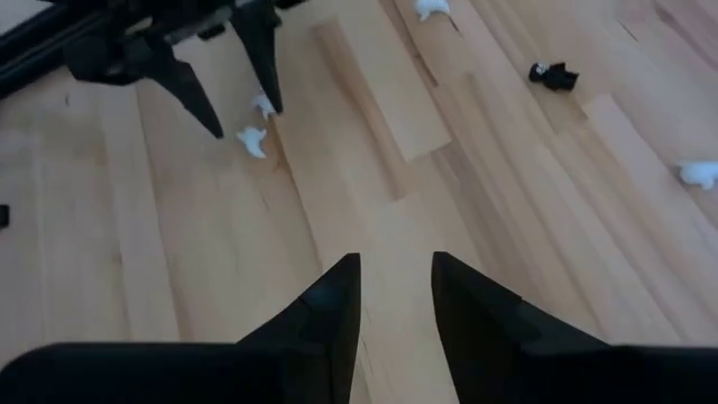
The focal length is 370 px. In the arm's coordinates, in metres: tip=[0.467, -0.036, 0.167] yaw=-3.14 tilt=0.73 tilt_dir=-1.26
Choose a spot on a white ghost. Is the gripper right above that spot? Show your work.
White ghost: pixel (250, 135)
Spot straight below the gripper: (436, 301)
Gap right in the picture ~ -0.162 m
Gap up in the picture ~ 0.151 m
Picture right, in the arm's axes = (cos(yaw), sin(yaw)) = (cos(-3.14), sin(-3.14)) = (-1.000, -0.002)
Picture up, in the arm's axes = (-sin(yaw), cos(yaw)) = (0.002, -1.000)
Move = gap right * picture right + gap up * picture up = -0.162 * (-1.000, -0.002) + 0.151 * (0.002, -1.000) = (0.162, -0.151) m
Target = tip + move = (0.467, -0.036) + (0.162, -0.151) = (0.629, -0.187) m
Length of the move = sqrt(0.162**2 + (-0.151)**2) = 0.221 m
Lined up (within 0.02 m)? 0.221 >= 0.02, so no
